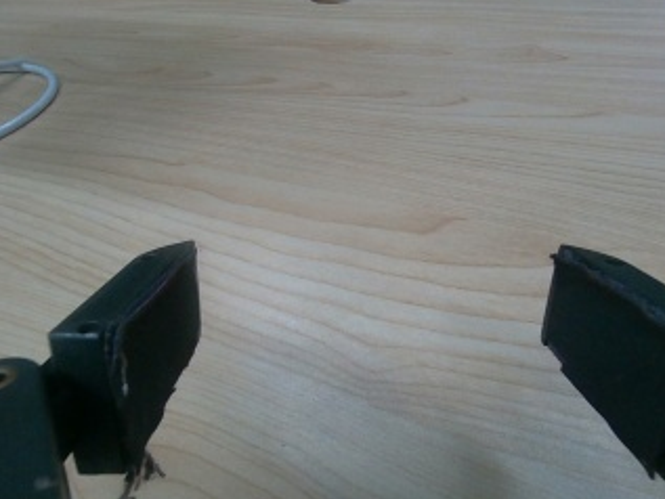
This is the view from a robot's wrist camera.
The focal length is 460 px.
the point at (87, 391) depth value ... 6.4cm
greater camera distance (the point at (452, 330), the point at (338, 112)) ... the point at (338, 112)
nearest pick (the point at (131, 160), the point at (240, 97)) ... the point at (131, 160)
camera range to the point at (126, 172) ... 22.6cm
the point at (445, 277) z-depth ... 16.0cm
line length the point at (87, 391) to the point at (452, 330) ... 10.8cm
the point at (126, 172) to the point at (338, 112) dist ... 11.5cm
